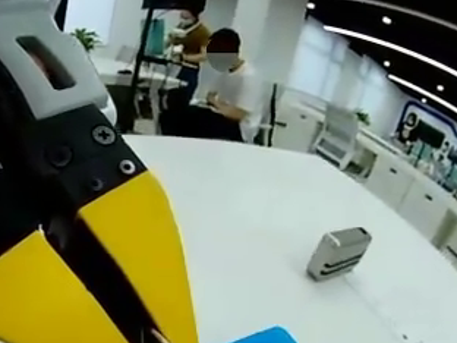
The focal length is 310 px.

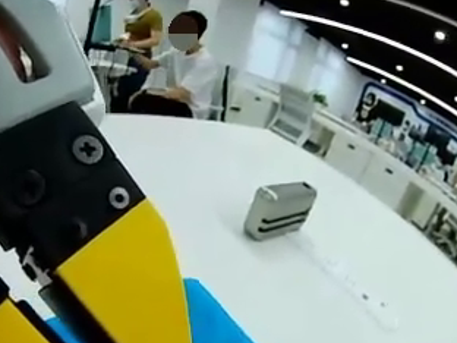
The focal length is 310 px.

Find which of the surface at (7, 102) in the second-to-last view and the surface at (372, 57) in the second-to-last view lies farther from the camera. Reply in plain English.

I think the surface at (372, 57) in the second-to-last view.

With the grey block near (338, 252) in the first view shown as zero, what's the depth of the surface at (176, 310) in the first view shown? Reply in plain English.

-33.4 cm.

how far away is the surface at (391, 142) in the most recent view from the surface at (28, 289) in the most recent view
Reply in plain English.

Roughly 514.0 cm in a straight line.

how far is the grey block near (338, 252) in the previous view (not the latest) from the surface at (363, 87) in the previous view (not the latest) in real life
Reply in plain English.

Close to 577.2 cm.

